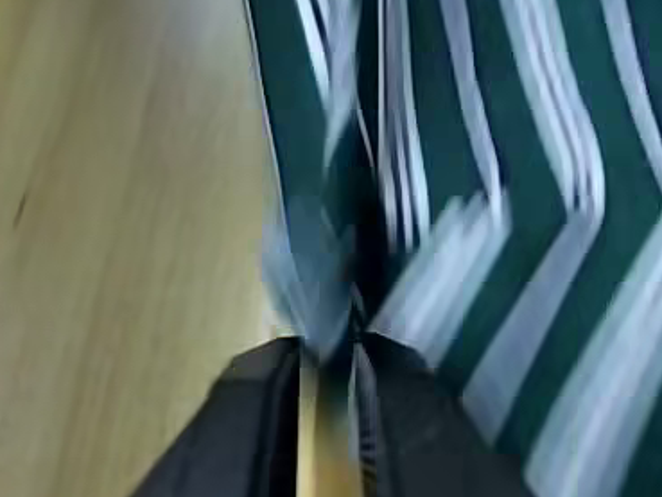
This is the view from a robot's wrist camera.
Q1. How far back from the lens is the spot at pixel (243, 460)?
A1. 0.064 m

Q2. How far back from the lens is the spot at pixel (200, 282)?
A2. 0.126 m

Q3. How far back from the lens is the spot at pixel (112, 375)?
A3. 0.124 m

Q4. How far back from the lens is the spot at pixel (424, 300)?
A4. 0.112 m

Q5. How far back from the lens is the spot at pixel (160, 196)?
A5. 0.138 m

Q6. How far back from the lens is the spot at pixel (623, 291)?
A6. 0.111 m

